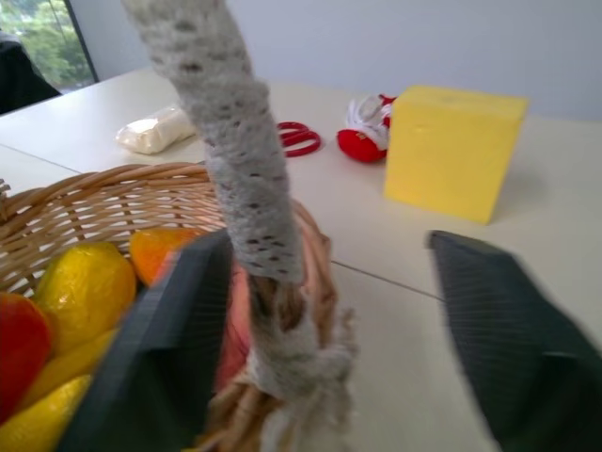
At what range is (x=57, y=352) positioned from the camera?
0.193 metres

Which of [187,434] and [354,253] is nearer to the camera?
[187,434]

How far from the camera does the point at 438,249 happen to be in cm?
9.7

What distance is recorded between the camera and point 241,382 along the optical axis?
0.103 m

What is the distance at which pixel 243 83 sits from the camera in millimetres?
66

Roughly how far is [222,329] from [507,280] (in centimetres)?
5.7

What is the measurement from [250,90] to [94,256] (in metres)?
0.198

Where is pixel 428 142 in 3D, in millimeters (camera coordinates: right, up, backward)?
(113, 70, -317)

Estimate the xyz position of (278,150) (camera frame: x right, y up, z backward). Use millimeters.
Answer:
(-3, 15, -72)

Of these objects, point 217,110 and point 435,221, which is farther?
point 435,221

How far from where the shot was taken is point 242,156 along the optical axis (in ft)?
0.228

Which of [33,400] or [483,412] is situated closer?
[483,412]

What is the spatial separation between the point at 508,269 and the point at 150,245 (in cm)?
21.5

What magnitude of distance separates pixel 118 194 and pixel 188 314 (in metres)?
0.199

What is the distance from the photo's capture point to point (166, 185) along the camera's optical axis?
24.0 cm

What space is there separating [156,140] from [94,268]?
0.890 feet

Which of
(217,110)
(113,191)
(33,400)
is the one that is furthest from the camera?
(113,191)

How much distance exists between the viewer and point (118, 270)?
0.225m

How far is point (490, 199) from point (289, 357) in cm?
27.3

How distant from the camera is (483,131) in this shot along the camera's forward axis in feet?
0.950

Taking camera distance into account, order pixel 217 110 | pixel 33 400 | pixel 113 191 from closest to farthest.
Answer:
pixel 217 110
pixel 33 400
pixel 113 191

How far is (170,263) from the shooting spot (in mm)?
74

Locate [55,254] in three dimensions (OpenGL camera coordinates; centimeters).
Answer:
(-14.7, -1.8, -22.4)
